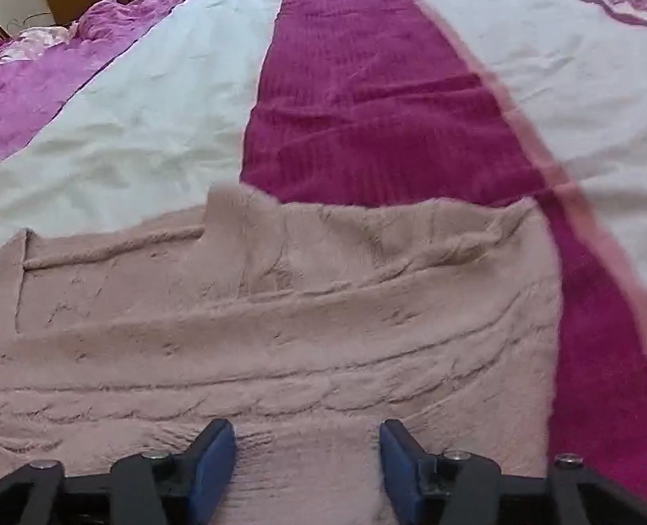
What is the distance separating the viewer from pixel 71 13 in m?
2.06

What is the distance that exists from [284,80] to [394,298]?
0.30 meters

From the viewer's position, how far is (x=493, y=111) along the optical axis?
0.32 meters

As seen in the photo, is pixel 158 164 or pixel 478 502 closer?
pixel 478 502

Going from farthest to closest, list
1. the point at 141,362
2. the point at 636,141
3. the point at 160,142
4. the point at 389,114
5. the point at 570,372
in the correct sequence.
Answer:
the point at 160,142 → the point at 389,114 → the point at 636,141 → the point at 141,362 → the point at 570,372

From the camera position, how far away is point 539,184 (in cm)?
25.1

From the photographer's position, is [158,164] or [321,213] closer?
[321,213]

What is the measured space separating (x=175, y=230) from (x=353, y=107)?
162mm

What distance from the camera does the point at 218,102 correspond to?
17.09 inches

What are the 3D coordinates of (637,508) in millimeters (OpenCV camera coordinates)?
(53, 39, 65)

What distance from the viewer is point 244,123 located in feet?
1.25

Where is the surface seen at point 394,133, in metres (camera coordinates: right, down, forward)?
(0.045, -0.081, 0.311)

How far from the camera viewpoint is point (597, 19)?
0.44 metres

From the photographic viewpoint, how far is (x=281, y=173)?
1.056ft

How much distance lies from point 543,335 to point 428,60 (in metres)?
0.32

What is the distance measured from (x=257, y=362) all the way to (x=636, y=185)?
204 mm

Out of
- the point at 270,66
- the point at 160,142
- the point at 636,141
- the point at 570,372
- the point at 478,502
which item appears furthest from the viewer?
the point at 270,66

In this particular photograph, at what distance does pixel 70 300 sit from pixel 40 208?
0.15 m

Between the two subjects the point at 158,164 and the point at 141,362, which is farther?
the point at 158,164

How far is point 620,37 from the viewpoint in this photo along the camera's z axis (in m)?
0.39

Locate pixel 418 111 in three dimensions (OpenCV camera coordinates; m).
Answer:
(0.064, -0.103, 0.330)

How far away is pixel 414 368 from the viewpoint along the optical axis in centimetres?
17.5

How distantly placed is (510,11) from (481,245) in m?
0.41
